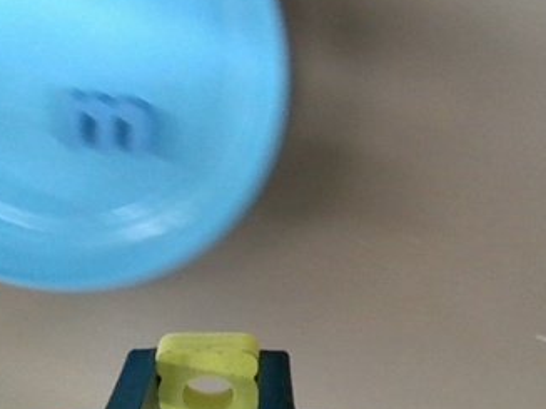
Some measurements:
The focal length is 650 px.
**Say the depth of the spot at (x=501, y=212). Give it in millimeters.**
Roughly 273 millimeters from the viewpoint.

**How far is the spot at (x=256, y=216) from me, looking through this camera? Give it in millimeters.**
It's roughly 282 millimeters from the lens.

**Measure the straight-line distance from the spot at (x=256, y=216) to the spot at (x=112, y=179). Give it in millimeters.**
Best guess: 63 millimeters.

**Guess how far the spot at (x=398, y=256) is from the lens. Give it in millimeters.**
Looks like 287 millimeters.

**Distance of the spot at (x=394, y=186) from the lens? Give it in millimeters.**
Approximately 270 millimeters.

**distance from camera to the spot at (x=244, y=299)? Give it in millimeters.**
That's 305 millimeters.

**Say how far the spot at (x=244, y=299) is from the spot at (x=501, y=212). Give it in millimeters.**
Somewhere around 120 millimeters.

